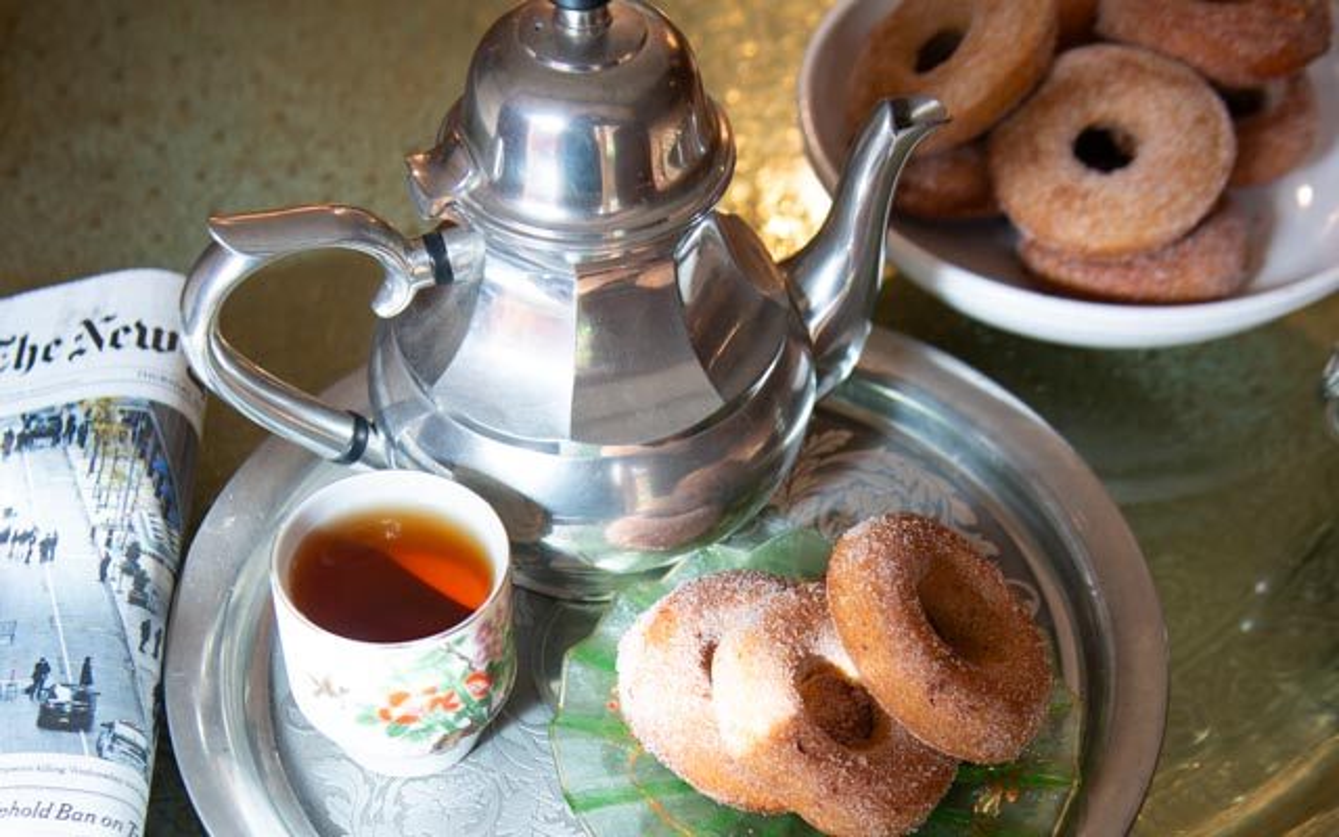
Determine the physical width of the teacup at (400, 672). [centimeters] about 6.6 cm
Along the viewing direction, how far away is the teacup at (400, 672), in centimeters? about 63.2 cm
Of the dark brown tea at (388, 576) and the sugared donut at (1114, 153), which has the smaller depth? the dark brown tea
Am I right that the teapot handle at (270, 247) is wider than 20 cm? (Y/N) N
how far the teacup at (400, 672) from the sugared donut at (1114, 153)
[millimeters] about 366 mm
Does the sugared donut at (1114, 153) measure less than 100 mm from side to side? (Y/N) Y
